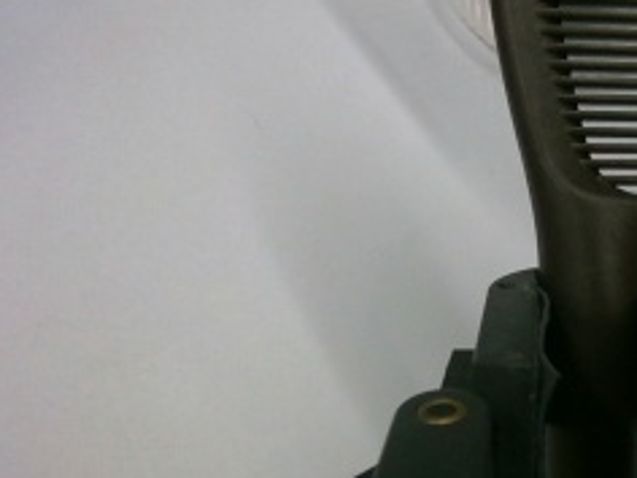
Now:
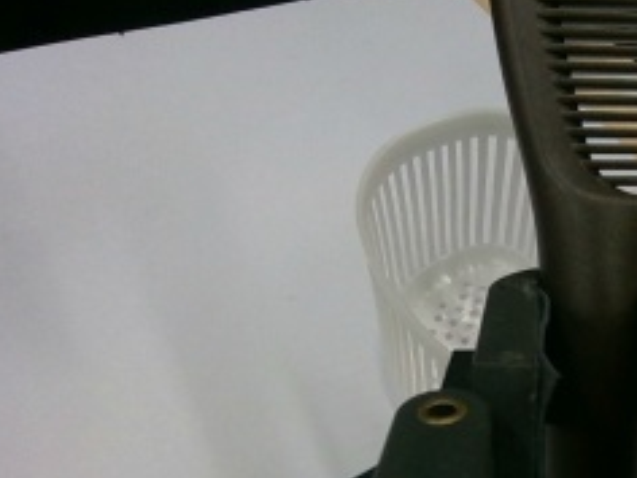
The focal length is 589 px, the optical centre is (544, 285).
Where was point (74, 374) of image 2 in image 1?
out of view
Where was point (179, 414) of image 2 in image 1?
[225, 31]
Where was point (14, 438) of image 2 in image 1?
[66, 47]
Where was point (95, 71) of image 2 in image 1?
out of view
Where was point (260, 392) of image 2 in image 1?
[305, 15]
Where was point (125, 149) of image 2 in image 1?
out of view
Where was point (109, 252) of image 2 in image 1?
out of view
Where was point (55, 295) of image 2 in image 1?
out of view
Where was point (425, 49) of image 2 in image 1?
out of view
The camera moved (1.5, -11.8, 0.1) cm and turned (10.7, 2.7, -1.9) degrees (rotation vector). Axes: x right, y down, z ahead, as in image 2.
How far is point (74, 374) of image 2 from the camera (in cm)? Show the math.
Match in image 1: out of view, so can't triangulate
Depth by eye ≈ 25.3 cm
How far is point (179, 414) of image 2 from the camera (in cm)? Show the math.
Match in image 1: (225, 31)
Lens distortion: small
Without the rotation = (225, 31) rotated by (-10.7, -2.7, 1.9) degrees = (216, 138)
Shift in y = 138 − 414 = -276 px
Pixels from centre = 138 − 285 = -147 px
Depth = (focal length × move down − pixels from centre × move ahead) ÷ shift = (589 × (-11.8) − (-147) × 0.1) ÷ (-276) = (-6950.2 − (-14.7)) ÷ (-276) = -6935.5 ÷ (-276) = 25.1 cm
